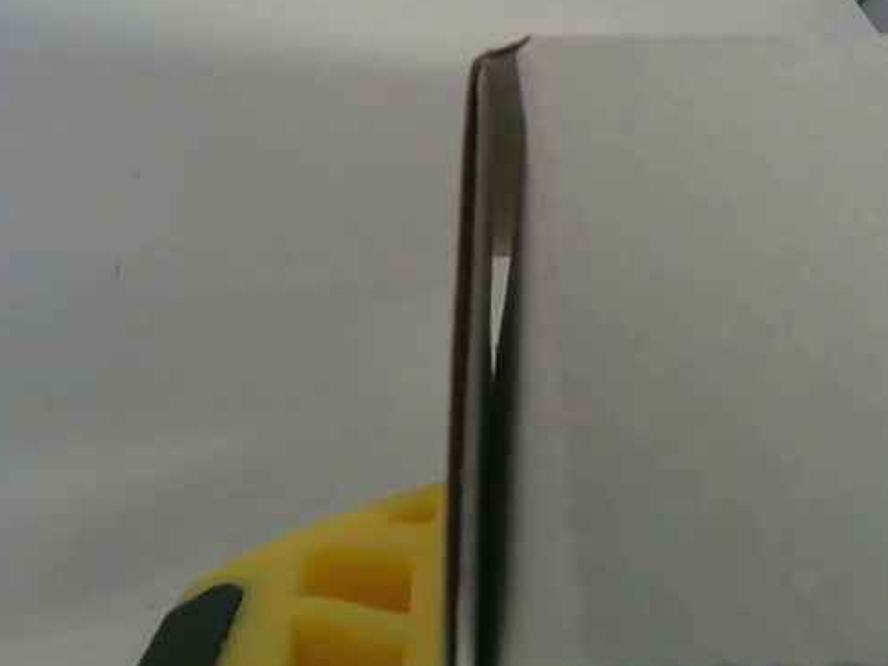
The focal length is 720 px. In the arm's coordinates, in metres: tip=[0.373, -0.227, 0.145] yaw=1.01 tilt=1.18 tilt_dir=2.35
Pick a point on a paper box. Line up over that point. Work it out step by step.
Paper box: at (796, 361)
Where the gripper would land: (512, 515)
Offset right in the image: about -0.002 m
Offset up in the image: about -0.001 m
Image right, in the arm's axes = (cos(yaw), sin(yaw)) = (cos(1.01), sin(1.01)) = (0.532, 0.847)
Image up, in the arm's axes = (-sin(yaw), cos(yaw)) = (-0.847, 0.532)
Move = offset right * image right + offset up * image up = -0.002 * (0.532, 0.847) + (-0.001) * (-0.847, 0.532) = (0.000, -0.002) m
Goal = tip + move = (0.373, -0.227) + (0.000, -0.002) = (0.373, -0.229) m
Distance to move = sqrt(0.000^2 + (-0.002)^2) = 0.002 m
Lined up already (within 0.02 m)? 0.002 < 0.02, so yes
